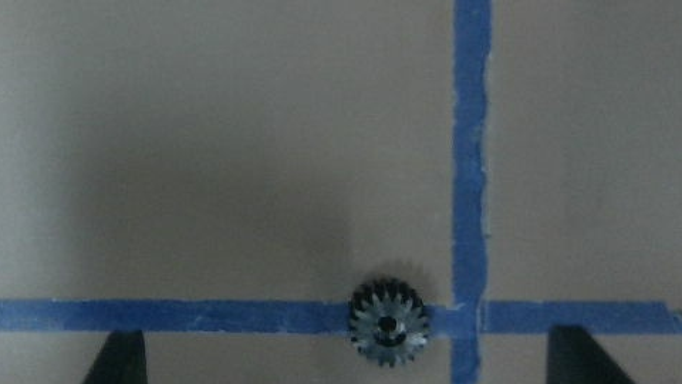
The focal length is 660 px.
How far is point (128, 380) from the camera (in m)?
0.131
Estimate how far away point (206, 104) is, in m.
0.174
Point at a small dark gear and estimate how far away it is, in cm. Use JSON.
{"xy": [390, 322], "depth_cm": 17.6}
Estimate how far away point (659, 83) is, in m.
0.168
